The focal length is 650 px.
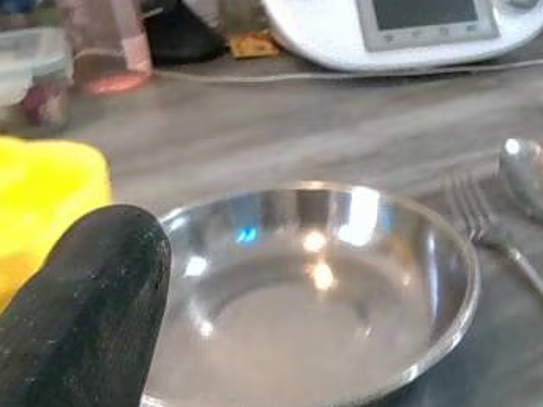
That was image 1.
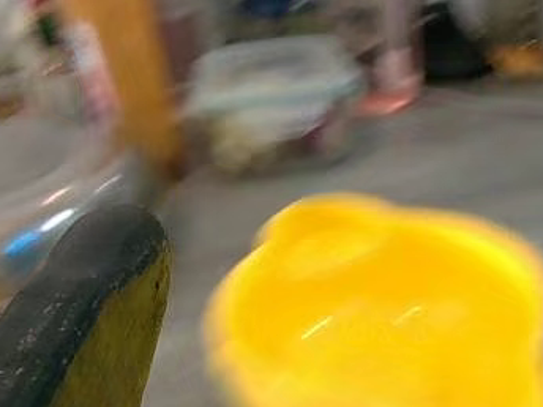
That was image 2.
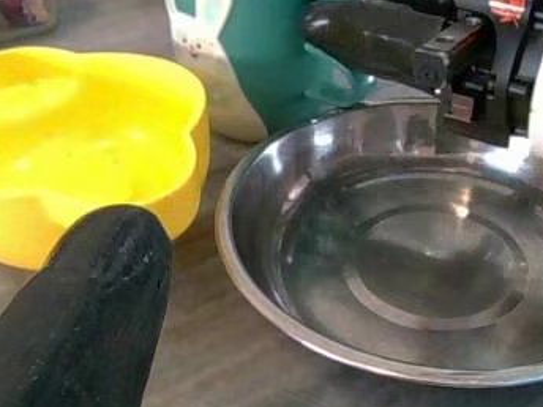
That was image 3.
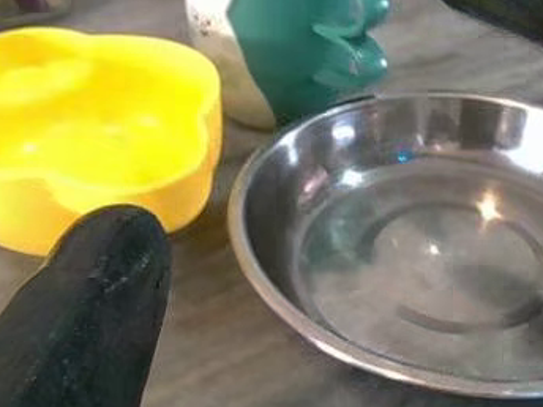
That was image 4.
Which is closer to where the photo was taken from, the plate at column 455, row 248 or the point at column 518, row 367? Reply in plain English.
The point at column 518, row 367 is in front.
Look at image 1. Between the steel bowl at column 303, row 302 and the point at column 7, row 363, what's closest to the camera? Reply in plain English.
The point at column 7, row 363, I think.
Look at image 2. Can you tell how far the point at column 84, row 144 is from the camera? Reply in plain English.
Approximately 37.4 cm.
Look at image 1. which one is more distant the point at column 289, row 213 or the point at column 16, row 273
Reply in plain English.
The point at column 289, row 213 is farther.
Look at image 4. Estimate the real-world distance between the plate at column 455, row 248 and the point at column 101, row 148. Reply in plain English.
I'd say 15.1 cm.
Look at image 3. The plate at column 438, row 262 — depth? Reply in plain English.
Depth: 24.2 cm.
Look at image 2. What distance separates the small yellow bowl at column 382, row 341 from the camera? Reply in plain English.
The small yellow bowl at column 382, row 341 sits about 23.7 cm away.
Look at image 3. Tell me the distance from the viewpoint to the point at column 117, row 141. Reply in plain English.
Estimated at 29.1 cm.
